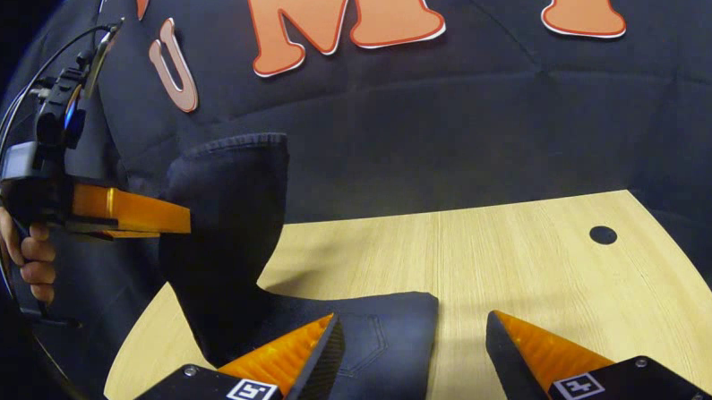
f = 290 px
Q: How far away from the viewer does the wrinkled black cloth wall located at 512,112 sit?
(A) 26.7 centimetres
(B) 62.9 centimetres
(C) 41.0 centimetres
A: (C)
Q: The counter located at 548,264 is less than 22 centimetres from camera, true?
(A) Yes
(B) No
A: (B)
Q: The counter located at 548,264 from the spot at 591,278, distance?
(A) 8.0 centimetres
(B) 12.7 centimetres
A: (A)
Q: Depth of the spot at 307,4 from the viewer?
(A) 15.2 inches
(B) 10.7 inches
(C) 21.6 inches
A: (A)
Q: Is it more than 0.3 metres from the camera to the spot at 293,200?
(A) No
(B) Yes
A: (B)
